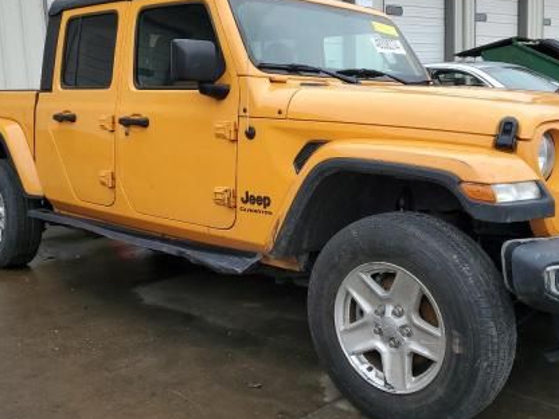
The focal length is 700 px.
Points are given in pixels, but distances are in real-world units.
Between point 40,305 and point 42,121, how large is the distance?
4.05 ft

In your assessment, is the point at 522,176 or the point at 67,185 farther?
the point at 67,185

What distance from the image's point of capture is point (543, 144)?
2659 millimetres

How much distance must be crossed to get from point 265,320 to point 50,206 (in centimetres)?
190

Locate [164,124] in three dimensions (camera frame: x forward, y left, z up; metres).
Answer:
(3.76, 0.62, 0.46)

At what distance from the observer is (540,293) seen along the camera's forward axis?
242cm

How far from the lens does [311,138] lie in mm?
3112

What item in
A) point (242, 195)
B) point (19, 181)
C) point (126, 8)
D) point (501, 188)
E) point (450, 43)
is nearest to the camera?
point (501, 188)

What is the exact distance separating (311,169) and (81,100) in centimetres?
204

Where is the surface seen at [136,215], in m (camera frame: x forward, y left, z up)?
(4.08, 0.83, -0.03)

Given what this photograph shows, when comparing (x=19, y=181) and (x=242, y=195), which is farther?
(x=19, y=181)

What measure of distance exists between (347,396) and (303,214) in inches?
31.8

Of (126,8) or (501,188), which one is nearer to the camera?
(501,188)

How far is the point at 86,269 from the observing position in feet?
17.9

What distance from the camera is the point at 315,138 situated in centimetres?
309

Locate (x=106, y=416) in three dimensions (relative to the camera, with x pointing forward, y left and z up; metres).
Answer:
(3.04, 0.74, -0.89)

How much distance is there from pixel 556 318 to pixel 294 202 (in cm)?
117

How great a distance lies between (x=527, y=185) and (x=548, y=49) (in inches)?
342

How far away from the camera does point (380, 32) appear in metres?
4.30

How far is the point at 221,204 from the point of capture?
3.52 metres

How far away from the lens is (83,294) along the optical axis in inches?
188

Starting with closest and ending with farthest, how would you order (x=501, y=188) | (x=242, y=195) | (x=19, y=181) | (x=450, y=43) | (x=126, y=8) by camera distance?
(x=501, y=188), (x=242, y=195), (x=126, y=8), (x=19, y=181), (x=450, y=43)

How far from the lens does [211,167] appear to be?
11.6 ft
